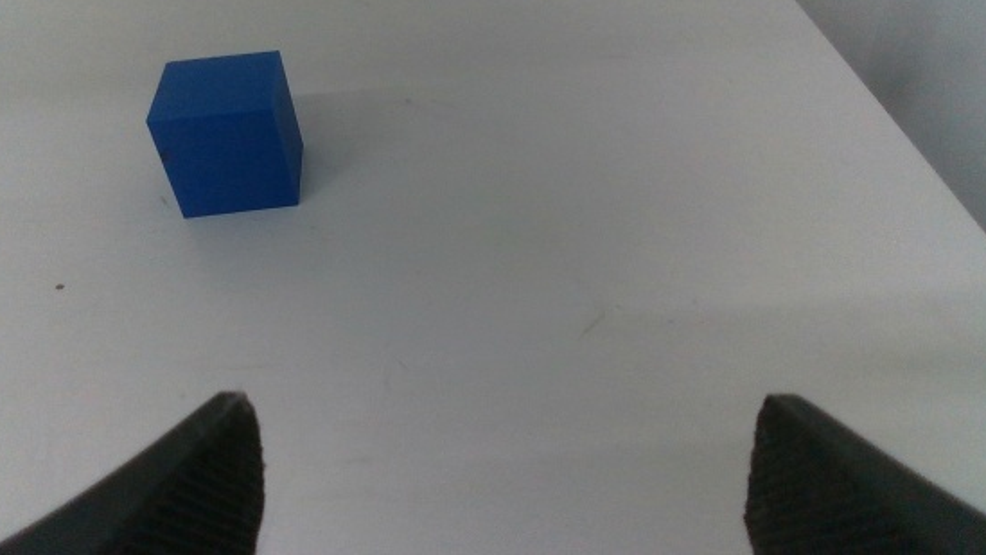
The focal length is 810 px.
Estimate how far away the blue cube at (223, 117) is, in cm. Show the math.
Real size ≈ 6.9 cm
Edges: (216, 58), (234, 210)
Size in pixels = √((234 - 216)² + (210 - 58)²) = 153 px
Depth = focal length × real size / size in pixels = 810 × 6.9 / 153 = 36.5 cm
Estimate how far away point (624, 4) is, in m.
0.504
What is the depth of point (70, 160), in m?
0.409
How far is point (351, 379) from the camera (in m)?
0.292
